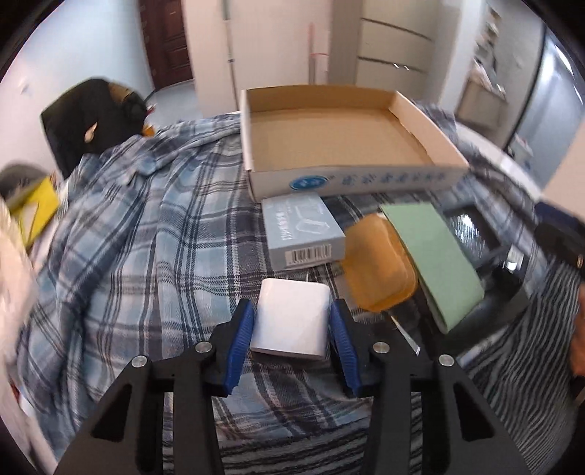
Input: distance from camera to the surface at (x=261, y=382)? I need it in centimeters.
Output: Depth: 11.5 cm.
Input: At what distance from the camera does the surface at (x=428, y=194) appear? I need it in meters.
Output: It's 0.211 m away.
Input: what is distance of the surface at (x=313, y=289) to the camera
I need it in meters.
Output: 0.125 m, roughly.
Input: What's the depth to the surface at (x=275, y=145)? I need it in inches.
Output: Roughly 9.5 in.
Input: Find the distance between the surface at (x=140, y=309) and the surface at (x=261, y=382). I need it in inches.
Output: Straight line: 4.2 in.
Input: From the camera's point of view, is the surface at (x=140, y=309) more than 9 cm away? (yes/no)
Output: Yes.
